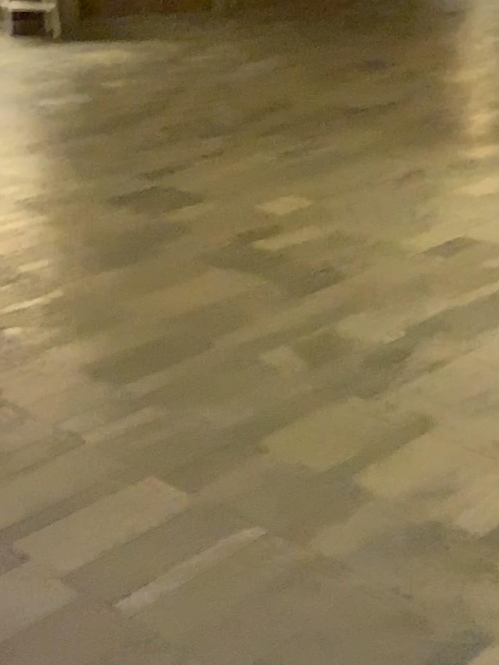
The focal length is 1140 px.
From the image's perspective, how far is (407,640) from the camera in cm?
233

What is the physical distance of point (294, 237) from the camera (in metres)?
4.77

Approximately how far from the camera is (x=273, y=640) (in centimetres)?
233

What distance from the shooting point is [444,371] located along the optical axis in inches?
139

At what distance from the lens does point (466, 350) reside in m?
3.68

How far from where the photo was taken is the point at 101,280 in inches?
169

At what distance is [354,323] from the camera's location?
12.8 feet

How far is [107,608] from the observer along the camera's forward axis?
2428mm

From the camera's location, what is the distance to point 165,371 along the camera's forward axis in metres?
3.54
